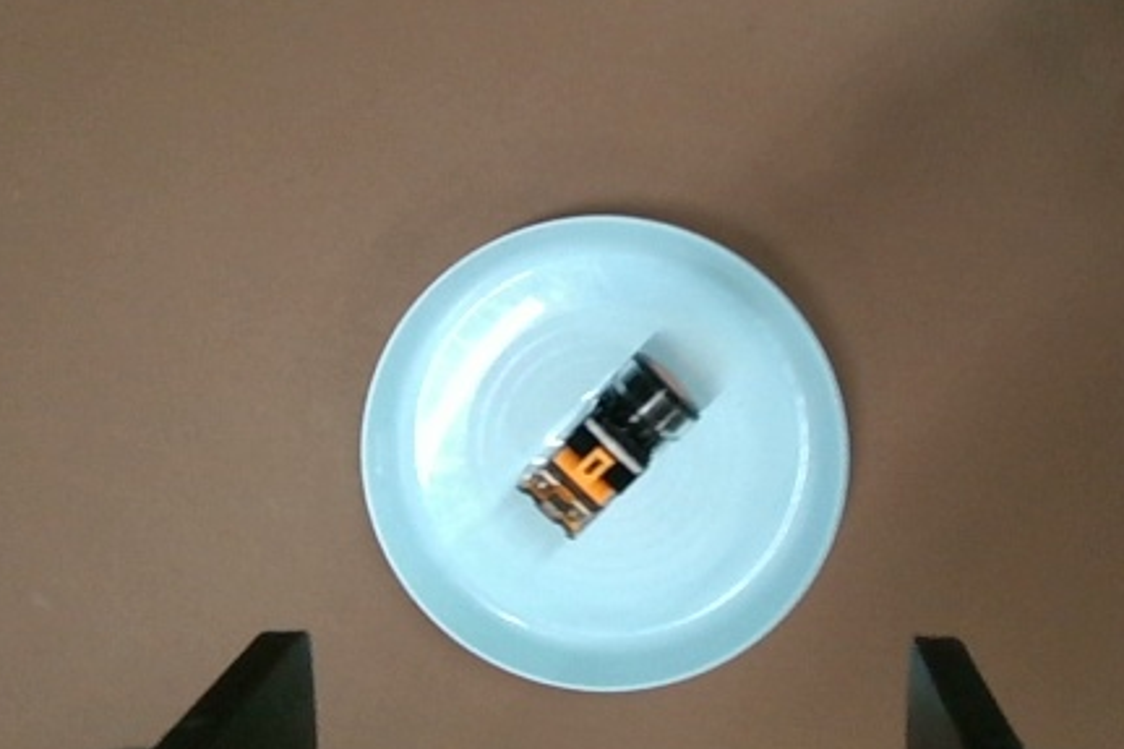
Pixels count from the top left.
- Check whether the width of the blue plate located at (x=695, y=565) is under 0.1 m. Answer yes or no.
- no
